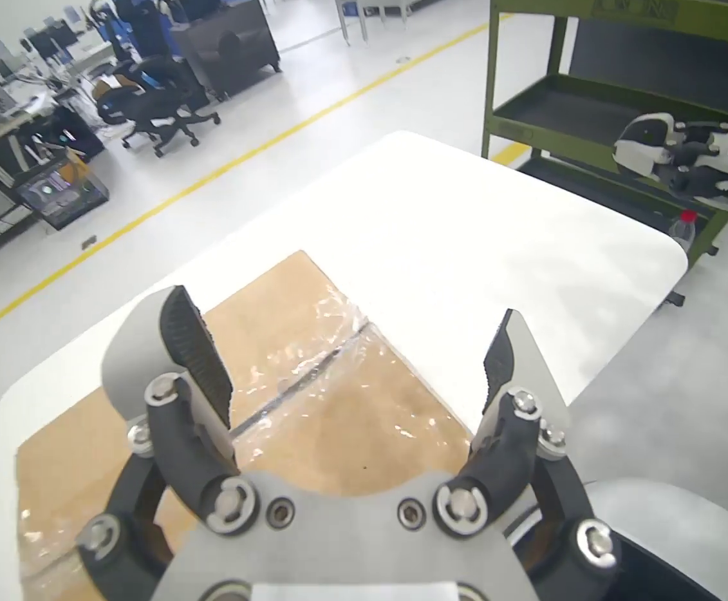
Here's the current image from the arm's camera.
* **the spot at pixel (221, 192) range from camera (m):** 2.0
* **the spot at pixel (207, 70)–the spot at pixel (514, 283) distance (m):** 3.5
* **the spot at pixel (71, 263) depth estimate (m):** 1.9
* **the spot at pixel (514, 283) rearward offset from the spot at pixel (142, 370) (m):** 0.3
